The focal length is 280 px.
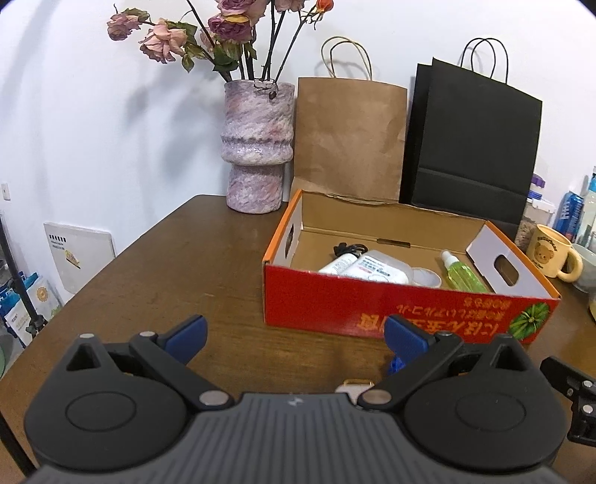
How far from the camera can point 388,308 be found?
0.23 m

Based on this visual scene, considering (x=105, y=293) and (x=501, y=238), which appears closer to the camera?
(x=105, y=293)

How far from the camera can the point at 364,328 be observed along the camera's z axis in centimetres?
24.4

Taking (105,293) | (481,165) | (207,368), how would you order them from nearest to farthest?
1. (207,368)
2. (105,293)
3. (481,165)

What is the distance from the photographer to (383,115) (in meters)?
0.44

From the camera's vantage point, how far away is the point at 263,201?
500 mm

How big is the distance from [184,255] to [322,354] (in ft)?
0.78

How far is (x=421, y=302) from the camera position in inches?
8.68

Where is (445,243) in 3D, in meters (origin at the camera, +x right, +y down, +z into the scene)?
(0.253, -0.008, 0.426)

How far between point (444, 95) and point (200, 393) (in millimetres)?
501

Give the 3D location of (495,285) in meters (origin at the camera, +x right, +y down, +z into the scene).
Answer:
(0.288, 0.054, 0.325)

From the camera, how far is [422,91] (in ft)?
1.30

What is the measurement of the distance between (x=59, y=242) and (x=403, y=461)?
1.18 m

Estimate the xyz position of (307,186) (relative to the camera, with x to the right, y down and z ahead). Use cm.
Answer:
(2.1, -11.9, 52.2)

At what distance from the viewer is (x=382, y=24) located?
1.303 ft

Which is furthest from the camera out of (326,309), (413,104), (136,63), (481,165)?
(136,63)

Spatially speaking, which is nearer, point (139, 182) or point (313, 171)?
point (313, 171)

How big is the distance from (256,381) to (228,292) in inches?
4.79

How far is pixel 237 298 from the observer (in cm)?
29.4

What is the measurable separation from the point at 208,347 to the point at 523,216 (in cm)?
60.5

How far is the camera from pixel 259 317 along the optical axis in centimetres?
27.1

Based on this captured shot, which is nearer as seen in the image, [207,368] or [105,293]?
[207,368]

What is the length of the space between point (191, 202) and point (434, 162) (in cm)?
47.6
